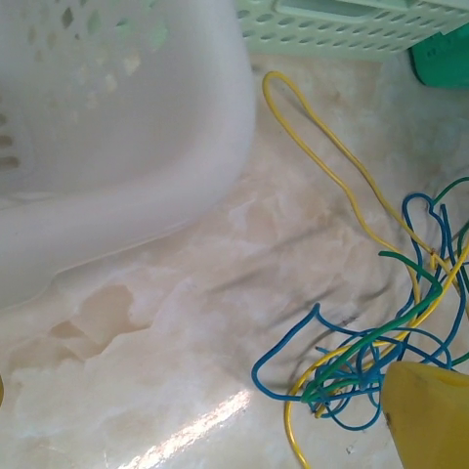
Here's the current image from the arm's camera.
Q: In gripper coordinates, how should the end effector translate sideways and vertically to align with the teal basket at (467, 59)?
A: Right: 0.201 m and up: 0.067 m
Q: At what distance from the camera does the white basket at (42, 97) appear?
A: Around 0.171 m
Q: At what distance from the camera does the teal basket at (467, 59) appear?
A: Around 0.277 m
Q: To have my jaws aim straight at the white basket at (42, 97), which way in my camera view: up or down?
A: Up
